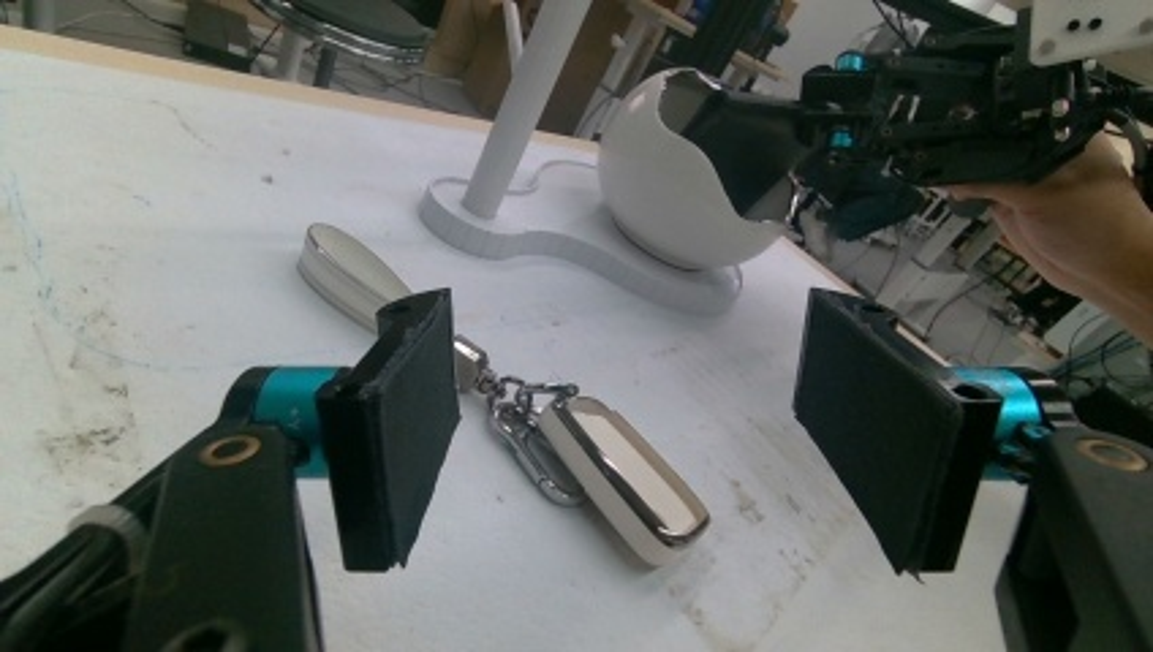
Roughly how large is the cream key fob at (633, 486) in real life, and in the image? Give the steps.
True size ≈ 6.6 cm
Edges: (554, 399), (687, 547)
Size in pixels = √((687 − 554)² + (547 − 399)²) = 199 px
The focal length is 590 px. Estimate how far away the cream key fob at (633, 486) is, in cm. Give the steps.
Depth = focal length × true size ÷ size in pixels = 590 × 6.6 ÷ 199 = 19.6 cm
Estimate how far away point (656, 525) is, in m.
0.188
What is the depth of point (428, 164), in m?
0.368
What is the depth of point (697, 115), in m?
0.365
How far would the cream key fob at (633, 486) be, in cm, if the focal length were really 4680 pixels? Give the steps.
Depth = focal length × true size ÷ size in pixels = 4680 × 6.6 ÷ 199 = 155.2 cm
